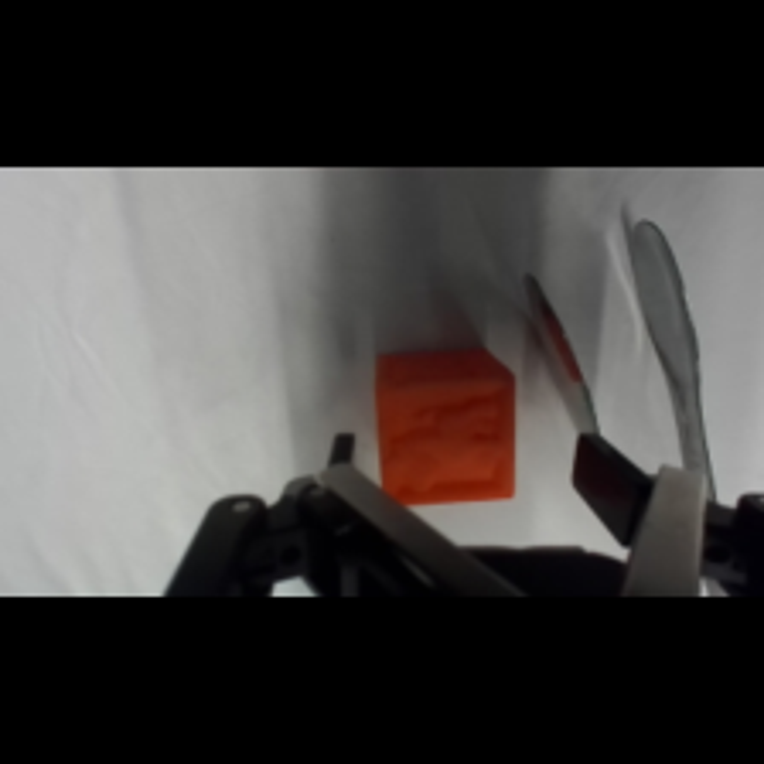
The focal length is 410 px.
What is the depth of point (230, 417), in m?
0.218
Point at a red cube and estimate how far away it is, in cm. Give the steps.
Location: (445, 424)
Endpoints: (380, 426), (513, 426)
Apparent span = 513 - 380 = 133 px
Real span: about 5.4 cm
Depth = focal length * real span / apparent span = 410 * 5.4 / 133 = 16.6 cm
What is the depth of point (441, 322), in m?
0.207
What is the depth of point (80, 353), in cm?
20.9
